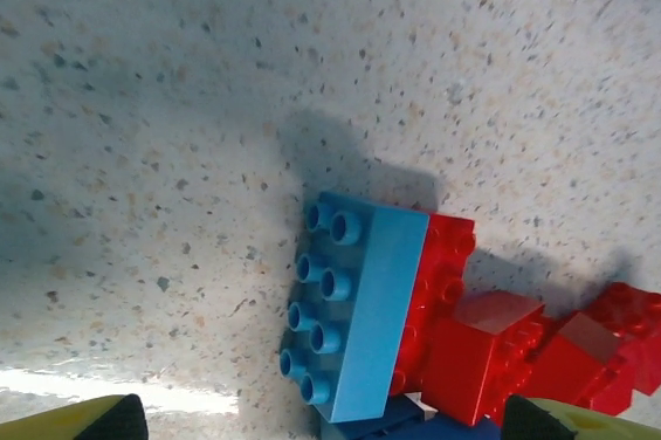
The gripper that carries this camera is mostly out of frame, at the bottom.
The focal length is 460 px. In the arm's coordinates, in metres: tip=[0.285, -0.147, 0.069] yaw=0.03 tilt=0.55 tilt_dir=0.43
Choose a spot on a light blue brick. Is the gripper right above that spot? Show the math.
Light blue brick: at (353, 311)
Where the gripper would land: (232, 318)
Offset right in the picture ≈ 0.024 m
Offset up in the picture ≈ 0.009 m
Picture right, in the arm's axes = (cos(yaw), sin(yaw)) = (cos(0.03), sin(0.03)) = (1.000, 0.030)
Picture up, in the arm's axes = (-sin(yaw), cos(yaw)) = (-0.030, 1.000)
Move = offset right × picture right + offset up × picture up = 0.024 × (1.000, 0.030) + 0.009 × (-0.030, 1.000) = (0.024, 0.010) m
Target = tip + move = (0.285, -0.147) + (0.024, 0.010) = (0.309, -0.137) m
Length of the move = √(0.024² + 0.010²) = 0.026 m
Lined up (within 0.02 m)? 0.026 ≥ 0.02, so no
